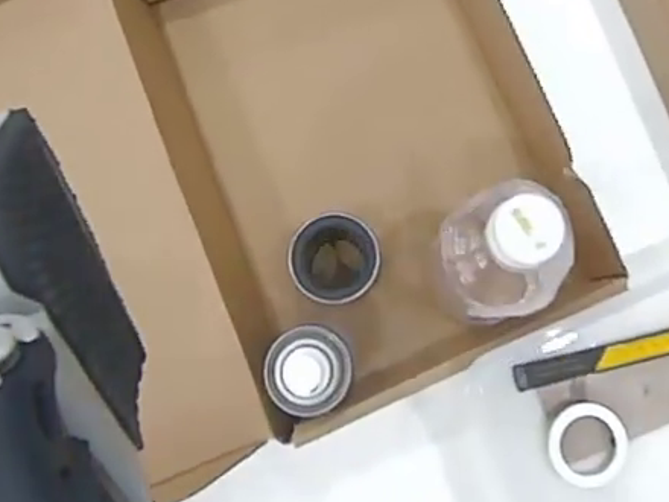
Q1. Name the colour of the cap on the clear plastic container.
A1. White

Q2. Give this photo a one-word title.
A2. Unpacking

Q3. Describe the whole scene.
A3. An open cardboard box sits on a white surface, holding two round cylindrical objects and a clear plastic bottle with a white cap. Outside the box, at the lower right, are a black and yellow tool and a white ring that looks like a roll of tape. Part of a dark gripper shows at the left edge.

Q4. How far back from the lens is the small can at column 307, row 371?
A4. Approximately 14.0 in

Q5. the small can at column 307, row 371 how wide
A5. Approximately 1.7 in

